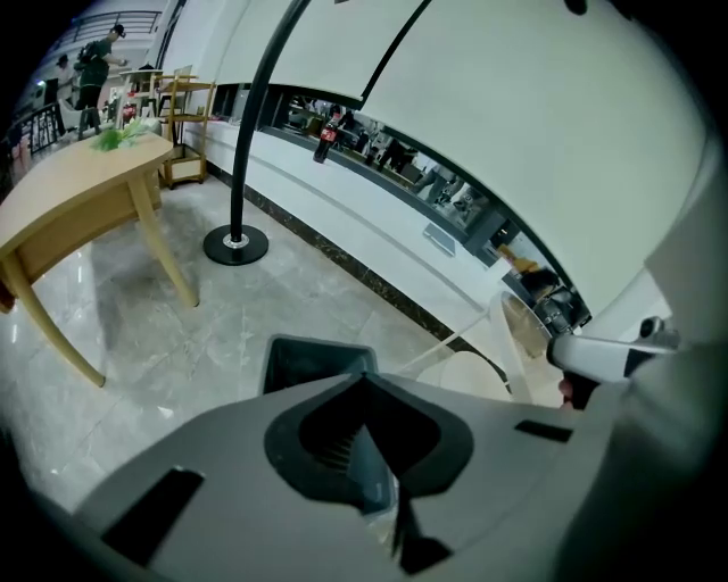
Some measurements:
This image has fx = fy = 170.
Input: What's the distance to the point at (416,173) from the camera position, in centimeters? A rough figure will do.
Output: ~379 centimeters
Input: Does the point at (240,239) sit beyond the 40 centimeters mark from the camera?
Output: yes
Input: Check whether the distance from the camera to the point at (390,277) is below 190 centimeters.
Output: yes
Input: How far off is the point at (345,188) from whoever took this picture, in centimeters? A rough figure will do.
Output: ~66 centimeters
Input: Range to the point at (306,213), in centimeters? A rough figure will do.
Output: ~80 centimeters
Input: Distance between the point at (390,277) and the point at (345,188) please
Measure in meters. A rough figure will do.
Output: ~0.44 meters
